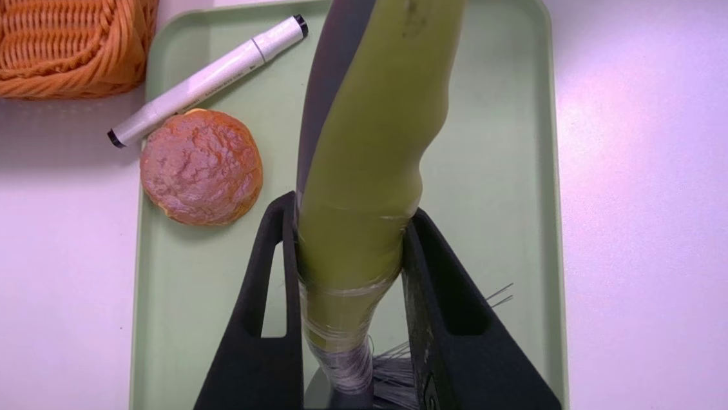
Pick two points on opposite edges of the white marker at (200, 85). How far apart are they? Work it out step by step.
Real size ≈ 15.0 cm
Edge pixels: (111, 141), (304, 22)
Size in pixels = sqrt((304 - 111)^2 + (141 - 22)^2) = 227 px
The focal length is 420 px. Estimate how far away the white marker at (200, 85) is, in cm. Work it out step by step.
Depth = focal length * real size / size in pixels = 420 * 15.0 / 227 = 27.8 cm
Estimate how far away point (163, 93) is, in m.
0.28
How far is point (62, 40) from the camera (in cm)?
31.7
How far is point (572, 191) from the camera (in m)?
0.25
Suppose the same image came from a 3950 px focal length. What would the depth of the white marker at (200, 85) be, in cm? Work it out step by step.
Depth = focal length * real size / size in pixels = 3950 * 15.0 / 227 = 261.0 cm
